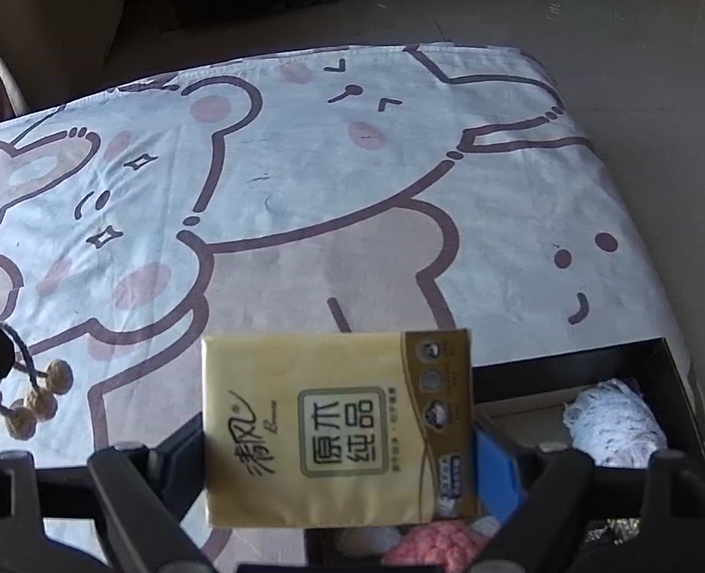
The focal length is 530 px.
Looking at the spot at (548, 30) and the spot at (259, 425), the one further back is the spot at (548, 30).
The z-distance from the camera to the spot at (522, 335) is 0.34 meters.
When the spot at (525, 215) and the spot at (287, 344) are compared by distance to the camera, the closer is the spot at (287, 344).
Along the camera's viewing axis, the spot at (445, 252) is 0.38 meters out.
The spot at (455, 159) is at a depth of 0.45 meters.
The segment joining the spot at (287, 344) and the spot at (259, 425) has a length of 0.02 meters.
